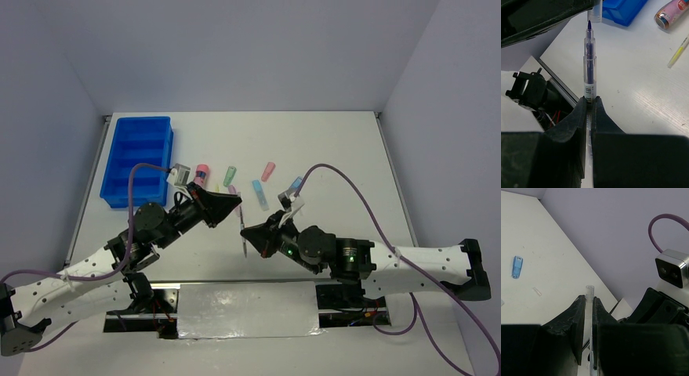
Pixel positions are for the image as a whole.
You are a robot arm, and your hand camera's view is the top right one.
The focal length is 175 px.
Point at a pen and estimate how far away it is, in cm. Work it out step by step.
Pixel: (589, 70)
Edges: (589, 21), (589, 101)
Size in the image = 101 - 21 = 80 px
Real size ~ 6.0 cm
Depth = focal length * real size / size in the image = 175 * 6.0 / 80 = 13.1 cm
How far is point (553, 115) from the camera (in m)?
0.50
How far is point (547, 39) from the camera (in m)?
0.72
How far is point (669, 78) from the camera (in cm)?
38.1
